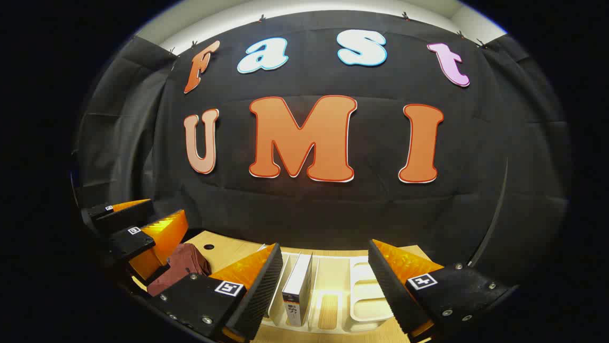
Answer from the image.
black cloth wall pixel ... x=316, y=208
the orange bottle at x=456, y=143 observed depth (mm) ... Not in frame.
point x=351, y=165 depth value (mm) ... 527
